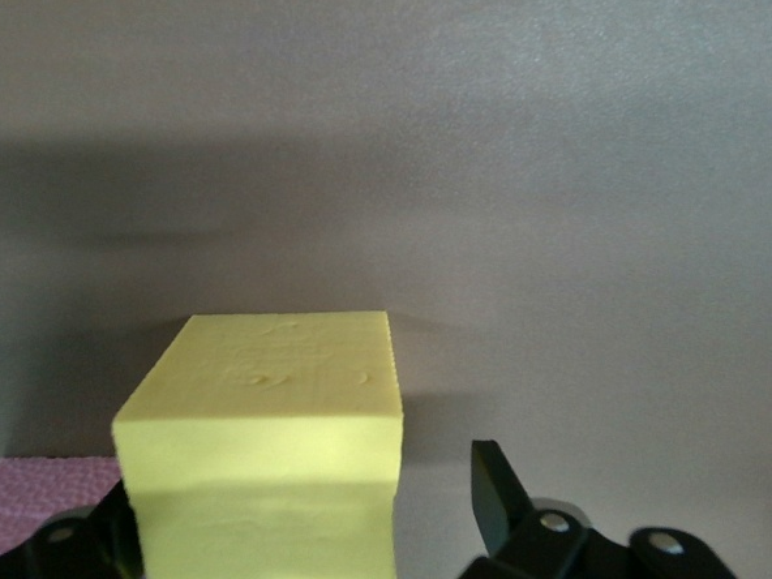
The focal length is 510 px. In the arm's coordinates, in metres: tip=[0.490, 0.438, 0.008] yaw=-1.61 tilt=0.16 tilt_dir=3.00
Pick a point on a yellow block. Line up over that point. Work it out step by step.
Yellow block: at (257, 438)
Spot straight below the gripper: (326, 434)
Gap right in the picture ≈ -0.010 m
Gap up in the picture ≈ 0.040 m
Picture right, in the arm's axes = (cos(yaw), sin(yaw)) = (cos(-1.61), sin(-1.61)) = (-0.039, -0.999)
Picture up, in the arm's axes = (-sin(yaw), cos(yaw)) = (0.999, -0.039)
Move = gap right × picture right + gap up × picture up = -0.010 × (-0.039, -0.999) + 0.040 × (0.999, -0.039) = (0.040, 0.008) m
Target = tip + move = (0.490, 0.438) + (0.040, 0.008) = (0.530, 0.446) m
Distance to move = √(0.040² + 0.008²) = 0.041 m
Lined up before moving (within 0.02 m)? 0.041 ≥ 0.02, so no
